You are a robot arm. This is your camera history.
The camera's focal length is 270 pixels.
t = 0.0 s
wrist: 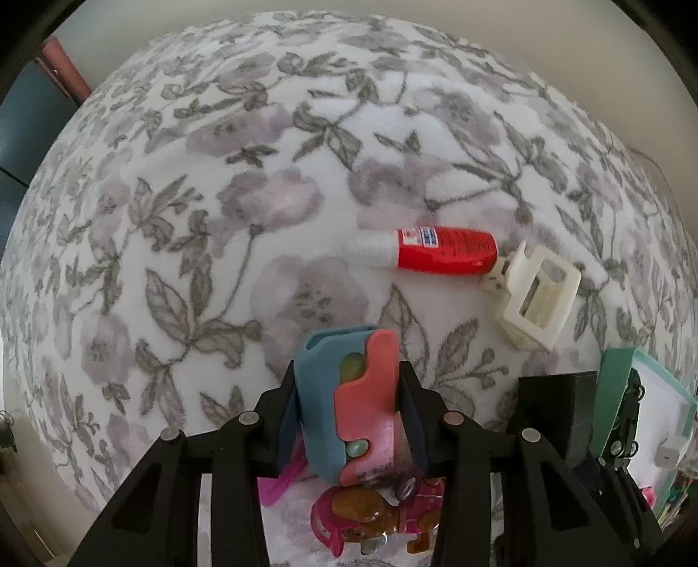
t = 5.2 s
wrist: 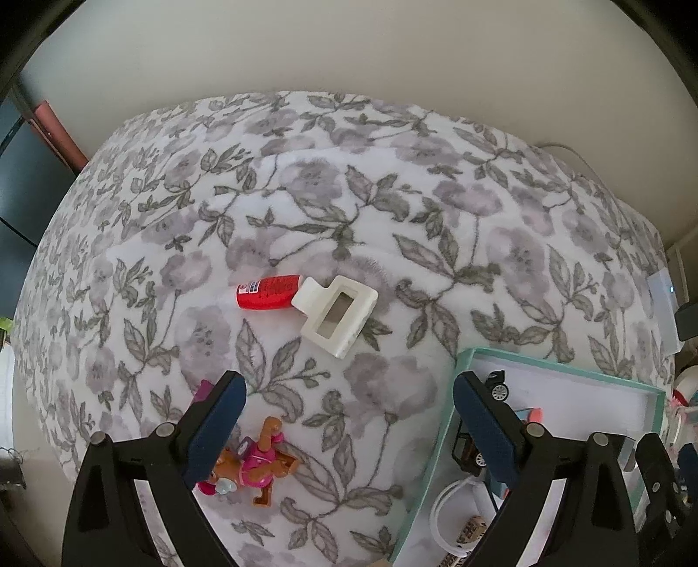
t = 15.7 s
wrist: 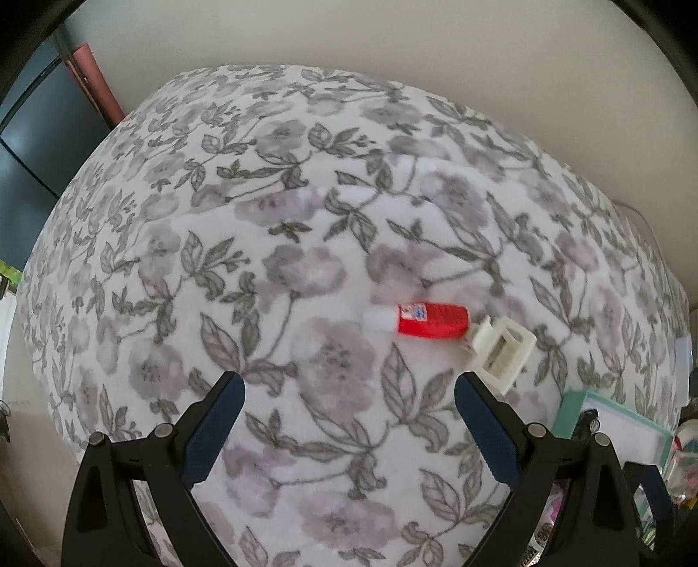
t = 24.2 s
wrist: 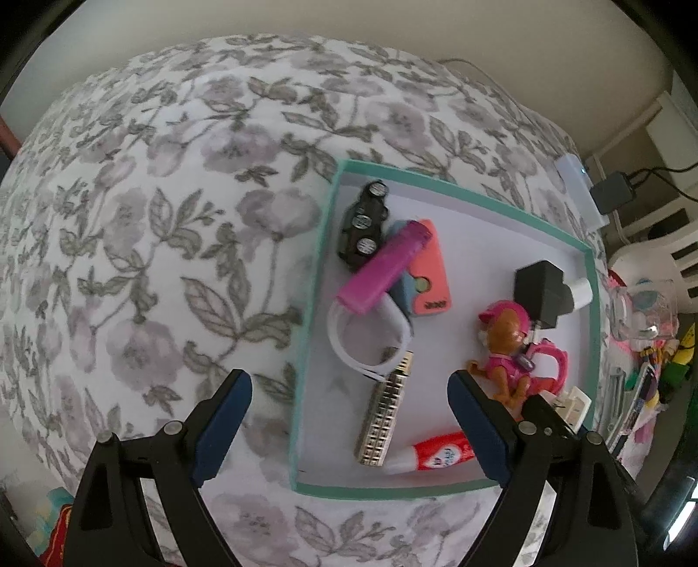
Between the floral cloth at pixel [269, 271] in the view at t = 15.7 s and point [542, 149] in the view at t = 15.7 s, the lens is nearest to the floral cloth at pixel [269, 271] in the view at t = 15.7 s.
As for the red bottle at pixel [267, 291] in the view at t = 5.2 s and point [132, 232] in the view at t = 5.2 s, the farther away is point [132, 232] in the view at t = 5.2 s.
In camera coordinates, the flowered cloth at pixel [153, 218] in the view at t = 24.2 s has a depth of 18.3 cm.
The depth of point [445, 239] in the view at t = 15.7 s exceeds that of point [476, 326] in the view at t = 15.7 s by 4.0 cm.
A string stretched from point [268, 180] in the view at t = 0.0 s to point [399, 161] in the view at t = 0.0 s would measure 8.2 cm.
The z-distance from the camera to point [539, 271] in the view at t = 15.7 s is 20.6 cm.
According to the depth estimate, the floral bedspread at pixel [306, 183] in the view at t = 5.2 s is 24.5 cm from the camera.
